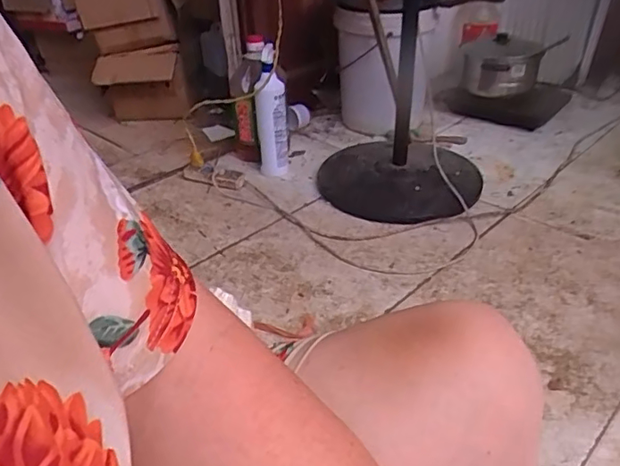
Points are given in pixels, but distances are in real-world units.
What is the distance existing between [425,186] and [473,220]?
0.157m

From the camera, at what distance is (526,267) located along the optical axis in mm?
1167

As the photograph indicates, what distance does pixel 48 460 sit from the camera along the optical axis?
0.143m

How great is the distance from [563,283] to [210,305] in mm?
1025

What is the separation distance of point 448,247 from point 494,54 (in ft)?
3.256

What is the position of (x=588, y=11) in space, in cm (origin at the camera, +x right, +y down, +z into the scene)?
(86.8, -69.1, 168.6)

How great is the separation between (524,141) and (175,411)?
1697 mm

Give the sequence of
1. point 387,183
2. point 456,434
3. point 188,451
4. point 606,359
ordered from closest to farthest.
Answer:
point 188,451
point 456,434
point 606,359
point 387,183

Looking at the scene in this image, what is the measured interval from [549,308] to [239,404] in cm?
95.4

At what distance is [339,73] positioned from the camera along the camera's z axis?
6.014ft

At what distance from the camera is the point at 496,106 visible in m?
2.079

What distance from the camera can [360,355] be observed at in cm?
31.8

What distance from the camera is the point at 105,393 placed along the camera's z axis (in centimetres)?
17.5

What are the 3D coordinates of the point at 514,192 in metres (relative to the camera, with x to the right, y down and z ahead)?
(0.548, -0.108, 1.450)

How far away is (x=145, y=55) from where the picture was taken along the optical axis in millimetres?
1927

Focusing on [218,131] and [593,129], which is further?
[218,131]

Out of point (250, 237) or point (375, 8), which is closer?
point (250, 237)

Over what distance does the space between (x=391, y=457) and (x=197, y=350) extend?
123 mm

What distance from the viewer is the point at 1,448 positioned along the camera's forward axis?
137 millimetres

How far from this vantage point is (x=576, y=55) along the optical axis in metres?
1.864

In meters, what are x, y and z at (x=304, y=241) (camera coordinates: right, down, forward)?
(-0.014, 0.021, 1.293)

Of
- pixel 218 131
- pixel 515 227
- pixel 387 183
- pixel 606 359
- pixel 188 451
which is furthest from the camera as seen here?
pixel 218 131

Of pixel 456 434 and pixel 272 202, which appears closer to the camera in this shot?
pixel 456 434
